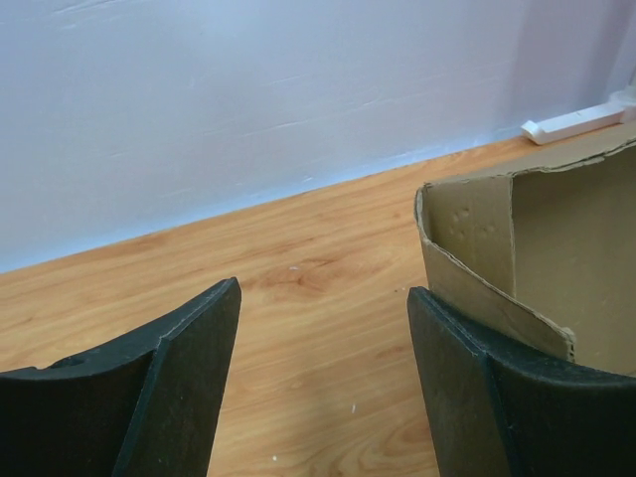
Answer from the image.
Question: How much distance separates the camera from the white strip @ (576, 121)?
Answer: 54.4 cm, roughly.

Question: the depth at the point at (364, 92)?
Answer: 47.9 cm from the camera.

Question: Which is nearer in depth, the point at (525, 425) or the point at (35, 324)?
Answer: The closer one is the point at (525, 425).

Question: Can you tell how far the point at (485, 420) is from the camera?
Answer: Looks like 7.7 cm.

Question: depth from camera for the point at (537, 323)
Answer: The depth is 8.9 cm.

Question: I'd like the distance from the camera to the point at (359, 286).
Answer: It's 37.6 cm away.

